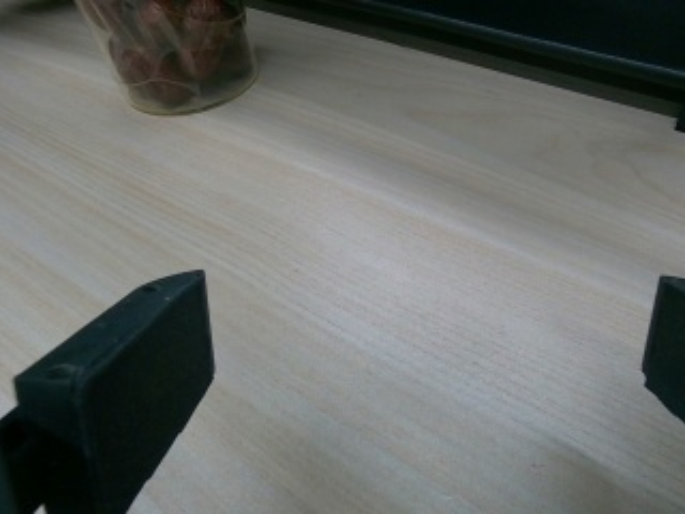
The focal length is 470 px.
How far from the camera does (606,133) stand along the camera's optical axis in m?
0.178

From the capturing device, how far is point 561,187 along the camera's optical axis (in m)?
0.161

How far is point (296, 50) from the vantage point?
0.245 m

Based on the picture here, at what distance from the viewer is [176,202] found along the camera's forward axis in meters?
0.177

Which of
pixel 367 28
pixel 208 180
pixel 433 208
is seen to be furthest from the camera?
pixel 367 28

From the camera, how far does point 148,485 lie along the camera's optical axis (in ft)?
0.369

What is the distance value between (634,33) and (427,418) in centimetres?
18.7

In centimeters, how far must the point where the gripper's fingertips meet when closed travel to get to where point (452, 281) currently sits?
3.3

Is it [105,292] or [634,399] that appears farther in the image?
[105,292]

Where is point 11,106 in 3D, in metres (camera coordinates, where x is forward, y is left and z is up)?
(0.235, 0.157, 0.072)

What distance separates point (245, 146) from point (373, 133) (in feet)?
0.174

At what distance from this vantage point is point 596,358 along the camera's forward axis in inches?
4.67

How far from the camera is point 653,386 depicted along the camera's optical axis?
0.267ft

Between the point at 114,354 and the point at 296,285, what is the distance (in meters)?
0.086

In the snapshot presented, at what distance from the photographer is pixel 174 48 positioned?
0.195 metres

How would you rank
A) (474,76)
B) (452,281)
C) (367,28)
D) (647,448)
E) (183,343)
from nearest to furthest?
(183,343), (647,448), (452,281), (474,76), (367,28)

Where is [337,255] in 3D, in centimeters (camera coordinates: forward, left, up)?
(15.2, 0.1, 0.0)

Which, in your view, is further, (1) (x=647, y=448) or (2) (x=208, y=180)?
(2) (x=208, y=180)

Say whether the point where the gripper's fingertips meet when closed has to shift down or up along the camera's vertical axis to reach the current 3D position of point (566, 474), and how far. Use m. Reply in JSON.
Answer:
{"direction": "down", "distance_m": 0.044}

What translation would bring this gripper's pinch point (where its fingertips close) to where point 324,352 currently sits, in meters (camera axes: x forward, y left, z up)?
(0.019, 0.024, -0.020)

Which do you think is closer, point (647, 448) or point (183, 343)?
point (183, 343)

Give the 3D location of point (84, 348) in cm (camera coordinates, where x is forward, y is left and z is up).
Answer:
(6.2, 3.2, -1.1)

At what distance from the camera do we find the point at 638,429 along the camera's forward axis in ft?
0.348

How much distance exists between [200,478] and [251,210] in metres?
0.089

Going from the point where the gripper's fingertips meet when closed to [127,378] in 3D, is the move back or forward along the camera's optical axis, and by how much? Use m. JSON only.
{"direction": "back", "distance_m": 0.048}
